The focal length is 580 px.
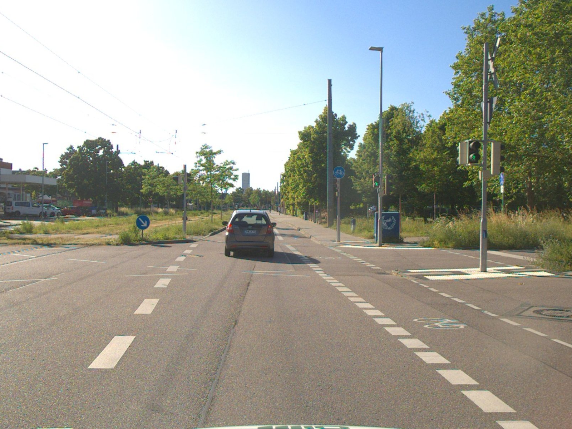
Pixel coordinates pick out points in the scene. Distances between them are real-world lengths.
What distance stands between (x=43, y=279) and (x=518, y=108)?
27.5 metres

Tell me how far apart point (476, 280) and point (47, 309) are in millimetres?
9172

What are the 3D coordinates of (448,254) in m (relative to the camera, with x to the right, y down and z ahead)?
(5.75, 1.34, 20.55)

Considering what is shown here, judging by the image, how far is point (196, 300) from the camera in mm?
10042

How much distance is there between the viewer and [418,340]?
6989 mm

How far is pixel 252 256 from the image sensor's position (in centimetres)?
1986

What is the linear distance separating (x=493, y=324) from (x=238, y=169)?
4789cm

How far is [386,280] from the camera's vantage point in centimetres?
1333

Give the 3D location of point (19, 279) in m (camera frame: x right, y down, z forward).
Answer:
(-5.73, 1.34, 12.29)

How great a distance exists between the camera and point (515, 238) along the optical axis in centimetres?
2205

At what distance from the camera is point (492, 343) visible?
22.6 feet

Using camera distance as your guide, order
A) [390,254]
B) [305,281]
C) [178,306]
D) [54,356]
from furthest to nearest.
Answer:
[390,254] → [305,281] → [178,306] → [54,356]

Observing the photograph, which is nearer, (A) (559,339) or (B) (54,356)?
(B) (54,356)

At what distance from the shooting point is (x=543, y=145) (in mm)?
31893

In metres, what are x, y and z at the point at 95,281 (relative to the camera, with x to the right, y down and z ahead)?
(-4.10, 1.37, 12.36)

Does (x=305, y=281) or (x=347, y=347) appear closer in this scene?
(x=347, y=347)

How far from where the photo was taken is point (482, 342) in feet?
22.7

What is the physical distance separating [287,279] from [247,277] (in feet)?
3.11

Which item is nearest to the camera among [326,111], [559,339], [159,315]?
[559,339]

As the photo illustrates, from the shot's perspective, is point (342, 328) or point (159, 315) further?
point (159, 315)

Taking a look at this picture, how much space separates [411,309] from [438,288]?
9.91 feet

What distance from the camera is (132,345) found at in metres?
6.63

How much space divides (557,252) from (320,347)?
10.9 meters
